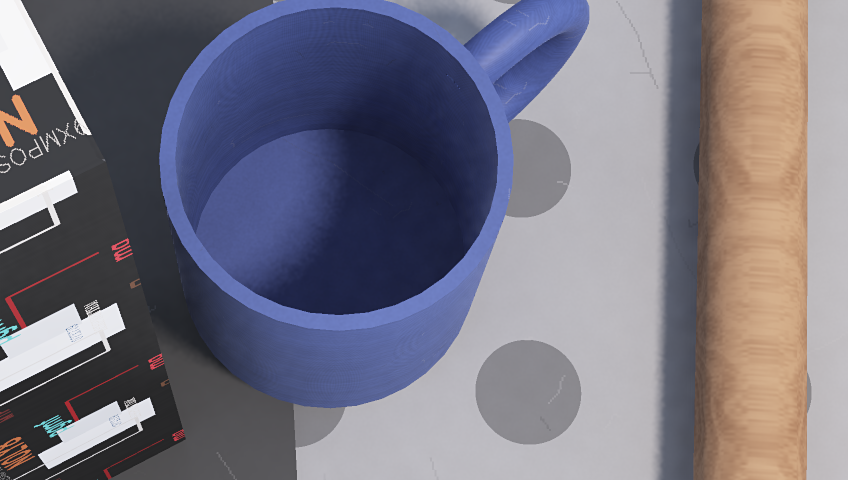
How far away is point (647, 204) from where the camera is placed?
464 mm

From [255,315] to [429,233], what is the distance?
8.8 centimetres

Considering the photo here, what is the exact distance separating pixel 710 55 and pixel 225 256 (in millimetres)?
120

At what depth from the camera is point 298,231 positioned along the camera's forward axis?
0.451 m

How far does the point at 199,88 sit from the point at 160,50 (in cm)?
8.3

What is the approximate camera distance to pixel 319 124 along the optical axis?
1.492 ft

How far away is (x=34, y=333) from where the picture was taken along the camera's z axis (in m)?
0.300

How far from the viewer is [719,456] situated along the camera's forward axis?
1.400 feet

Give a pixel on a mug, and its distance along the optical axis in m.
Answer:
[347,185], 0.455 m

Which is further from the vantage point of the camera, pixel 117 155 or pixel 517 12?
pixel 117 155

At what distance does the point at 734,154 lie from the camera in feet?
1.456

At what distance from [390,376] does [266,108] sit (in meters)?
0.065

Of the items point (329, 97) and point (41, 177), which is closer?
point (41, 177)

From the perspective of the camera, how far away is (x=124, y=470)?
17.19 inches

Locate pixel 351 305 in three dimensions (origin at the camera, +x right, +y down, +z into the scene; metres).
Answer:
(-0.016, 0.015, 0.448)

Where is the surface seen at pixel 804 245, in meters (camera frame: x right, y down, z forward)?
(0.085, 0.001, 0.443)

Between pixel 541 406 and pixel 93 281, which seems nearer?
pixel 93 281

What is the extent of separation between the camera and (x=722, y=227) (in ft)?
1.446
